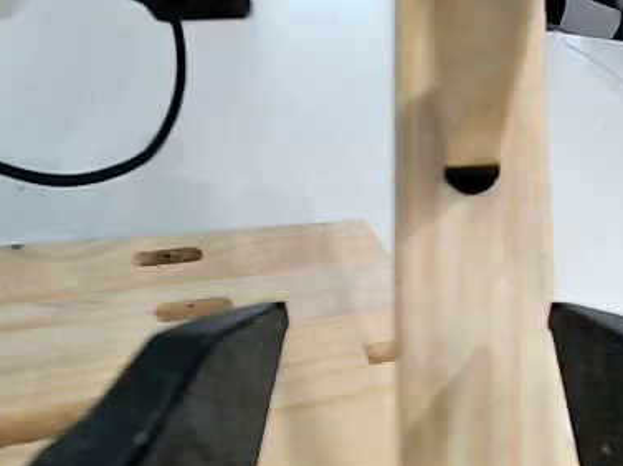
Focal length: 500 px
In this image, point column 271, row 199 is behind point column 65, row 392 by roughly 14 centimetres.
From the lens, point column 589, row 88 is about 58 centimetres away.
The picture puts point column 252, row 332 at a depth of 9 centimetres.
